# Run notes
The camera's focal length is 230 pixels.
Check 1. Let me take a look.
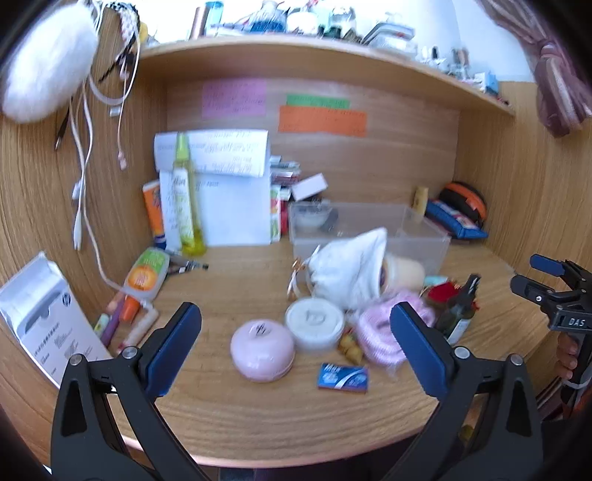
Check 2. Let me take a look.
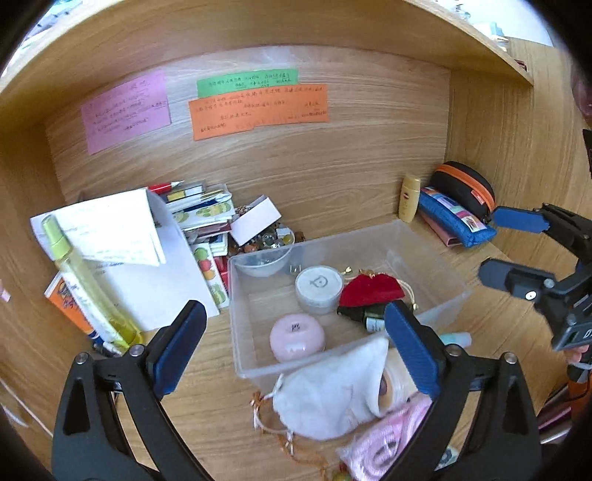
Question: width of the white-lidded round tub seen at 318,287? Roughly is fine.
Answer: about 60 millimeters

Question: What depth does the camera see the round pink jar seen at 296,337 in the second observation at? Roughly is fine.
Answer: about 216 millimeters

